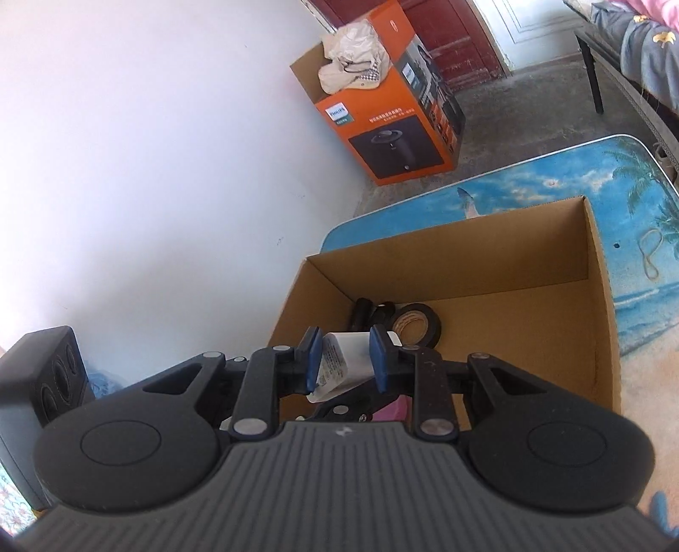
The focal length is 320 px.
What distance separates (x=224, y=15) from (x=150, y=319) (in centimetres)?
134.5

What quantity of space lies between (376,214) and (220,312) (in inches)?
25.31

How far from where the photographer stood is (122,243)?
2.443ft

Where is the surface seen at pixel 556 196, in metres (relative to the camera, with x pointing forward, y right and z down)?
(0.352, 0.284, -0.087)

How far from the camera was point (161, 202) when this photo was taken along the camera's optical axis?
851mm

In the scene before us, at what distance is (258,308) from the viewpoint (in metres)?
1.063

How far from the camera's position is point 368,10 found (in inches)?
57.79

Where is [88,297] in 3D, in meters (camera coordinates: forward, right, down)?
(0.647, -0.687, 0.098)

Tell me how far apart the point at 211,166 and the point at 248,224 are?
248mm

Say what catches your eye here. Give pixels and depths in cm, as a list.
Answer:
- adapter (343, 364): 13.5 cm

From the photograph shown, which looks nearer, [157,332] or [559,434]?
[559,434]

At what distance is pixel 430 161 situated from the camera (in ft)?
4.266

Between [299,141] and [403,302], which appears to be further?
[299,141]

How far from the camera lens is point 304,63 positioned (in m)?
1.214

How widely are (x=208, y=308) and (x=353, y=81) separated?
991 mm

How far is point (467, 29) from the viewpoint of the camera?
1.355 meters

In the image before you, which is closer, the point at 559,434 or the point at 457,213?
the point at 559,434

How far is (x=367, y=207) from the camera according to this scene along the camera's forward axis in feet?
4.968
